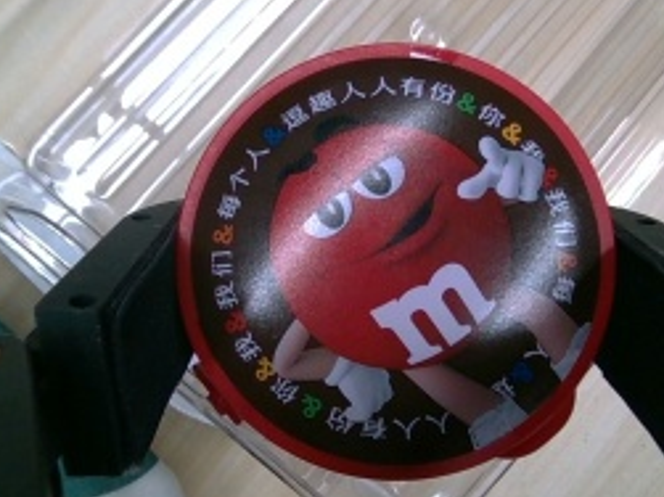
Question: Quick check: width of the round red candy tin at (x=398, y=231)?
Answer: approximately 6.5 cm

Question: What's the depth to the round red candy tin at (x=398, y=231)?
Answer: approximately 8.6 cm

